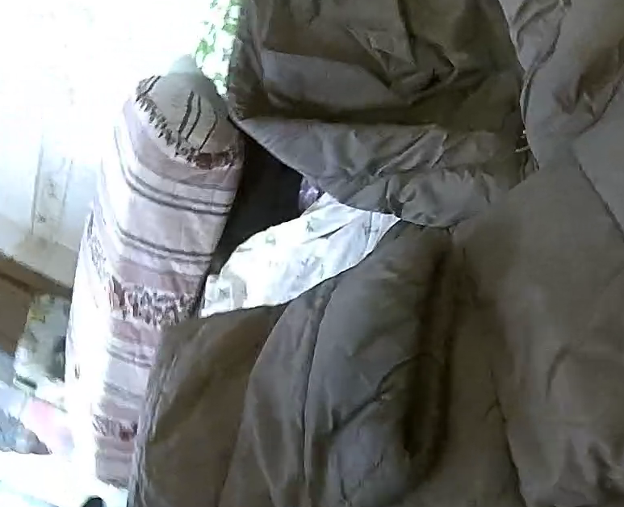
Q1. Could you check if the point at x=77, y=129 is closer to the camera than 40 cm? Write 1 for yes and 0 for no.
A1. 0

